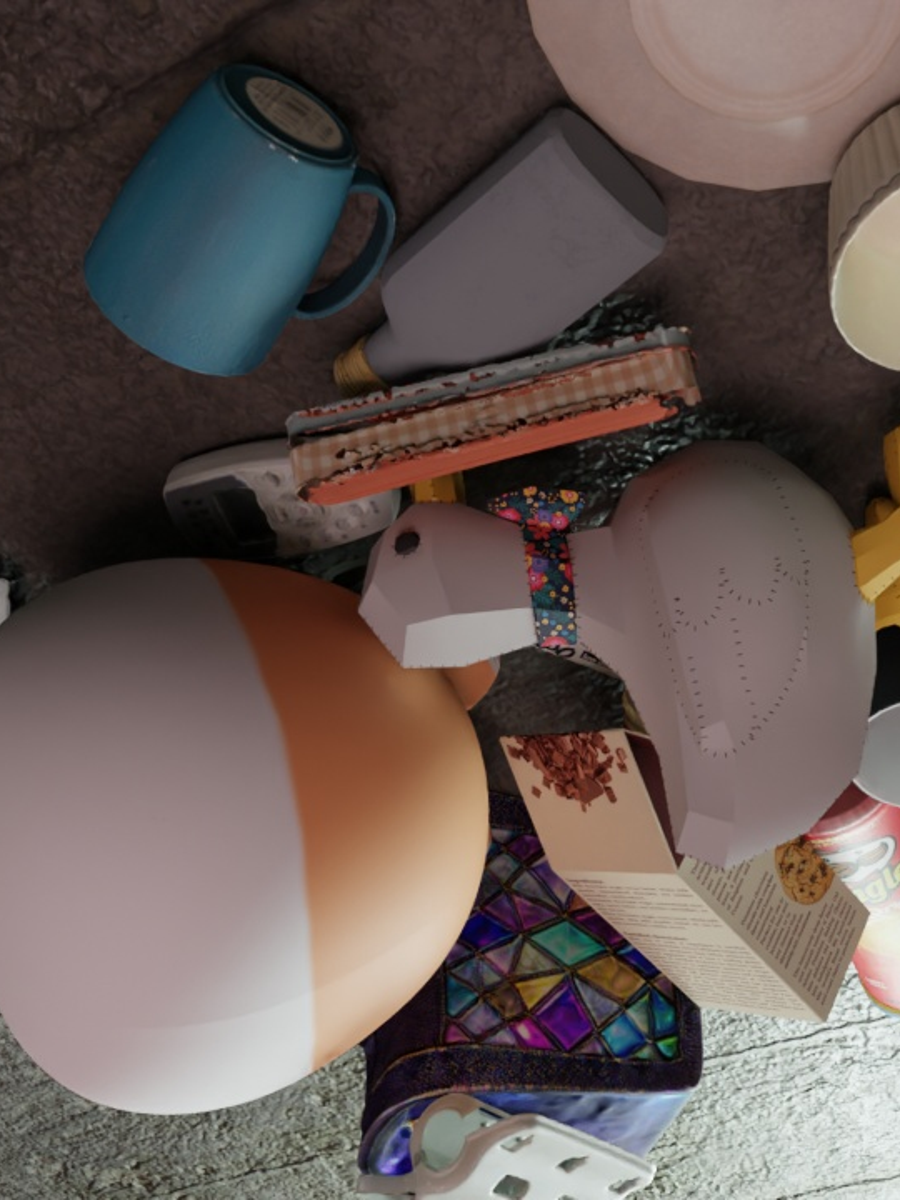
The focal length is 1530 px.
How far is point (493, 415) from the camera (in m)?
0.642
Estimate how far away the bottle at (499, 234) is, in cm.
66.0
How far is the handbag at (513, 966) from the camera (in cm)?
90.3
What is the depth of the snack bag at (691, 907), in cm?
81.0
